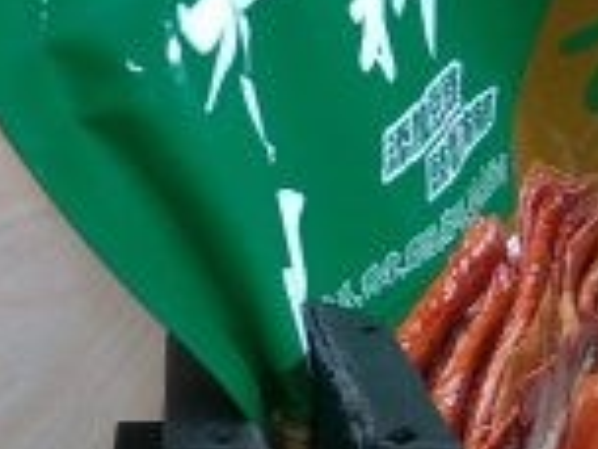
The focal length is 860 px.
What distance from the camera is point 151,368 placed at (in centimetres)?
19.3

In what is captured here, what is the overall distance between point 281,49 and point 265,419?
4.0 cm

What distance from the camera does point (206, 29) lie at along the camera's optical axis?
0.087m

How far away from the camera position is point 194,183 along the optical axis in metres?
0.084

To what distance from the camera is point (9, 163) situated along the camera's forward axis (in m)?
0.212

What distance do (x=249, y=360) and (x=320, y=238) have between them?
0.020 meters

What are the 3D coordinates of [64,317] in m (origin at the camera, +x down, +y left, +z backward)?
(0.021, 0.054, -0.190)

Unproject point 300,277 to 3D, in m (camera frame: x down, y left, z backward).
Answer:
(0.006, 0.000, -0.101)

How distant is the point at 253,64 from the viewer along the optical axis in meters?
0.092

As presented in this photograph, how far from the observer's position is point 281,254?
0.096 metres

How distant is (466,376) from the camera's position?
0.128 metres

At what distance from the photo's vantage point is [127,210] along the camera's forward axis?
0.081m

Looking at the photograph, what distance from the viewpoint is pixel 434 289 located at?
13.3 cm

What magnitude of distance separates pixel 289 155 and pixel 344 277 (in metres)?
0.021

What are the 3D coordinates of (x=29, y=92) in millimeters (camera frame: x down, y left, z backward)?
(-11, 23, -73)
